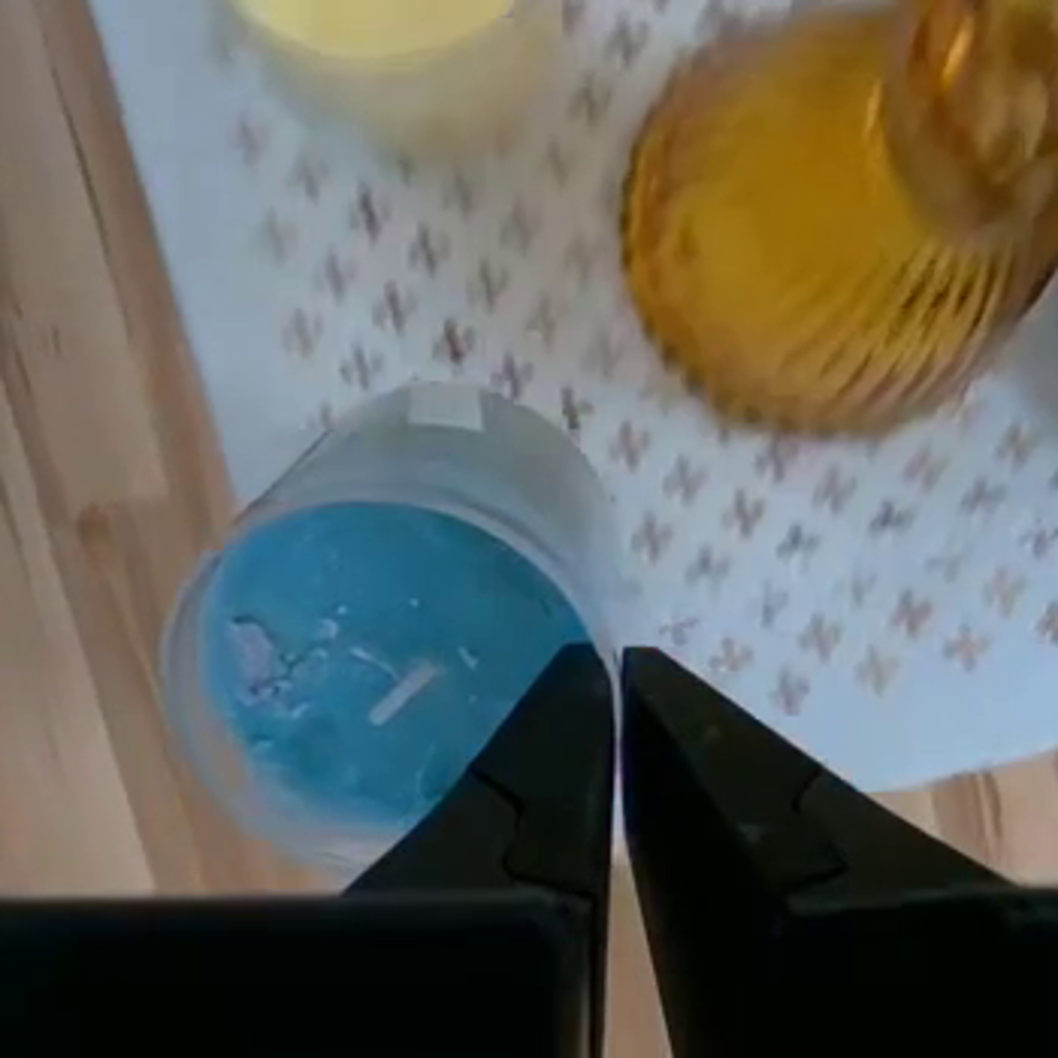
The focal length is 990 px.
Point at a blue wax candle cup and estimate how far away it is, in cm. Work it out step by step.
Position in the image: (382, 621)
Edges: (248, 768), (470, 525)
Apparent size = √((470 − 248)² + (768 − 525)²) = 329 px
Real size ≈ 3.7 cm
Depth = focal length × real size ÷ apparent size = 990 × 3.7 ÷ 329 = 11.1 cm
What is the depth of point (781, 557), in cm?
16.8
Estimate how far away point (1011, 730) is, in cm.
17.1
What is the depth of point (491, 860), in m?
0.062
